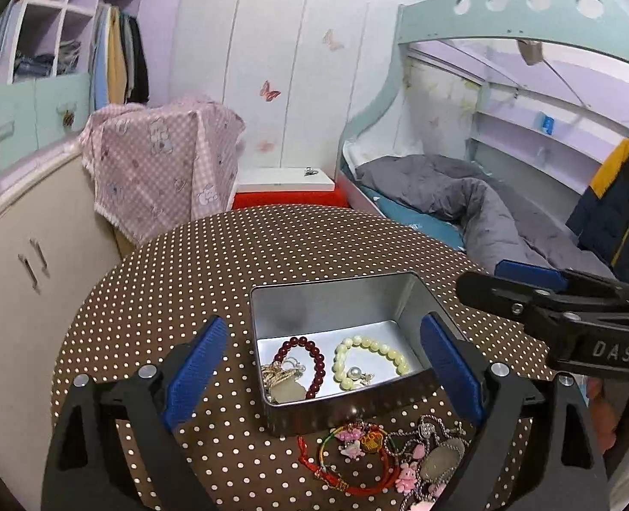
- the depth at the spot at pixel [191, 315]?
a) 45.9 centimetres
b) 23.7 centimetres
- b) 23.7 centimetres
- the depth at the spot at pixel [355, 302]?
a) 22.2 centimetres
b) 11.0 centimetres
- a) 22.2 centimetres
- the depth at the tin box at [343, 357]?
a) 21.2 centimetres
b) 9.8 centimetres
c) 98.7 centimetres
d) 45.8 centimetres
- a) 21.2 centimetres
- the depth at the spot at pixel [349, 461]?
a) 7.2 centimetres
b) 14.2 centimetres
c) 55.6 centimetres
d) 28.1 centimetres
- b) 14.2 centimetres
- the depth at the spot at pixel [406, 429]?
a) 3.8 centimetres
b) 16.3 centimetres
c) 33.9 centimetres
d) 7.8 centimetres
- b) 16.3 centimetres
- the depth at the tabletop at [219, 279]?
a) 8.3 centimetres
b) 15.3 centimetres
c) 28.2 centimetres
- c) 28.2 centimetres
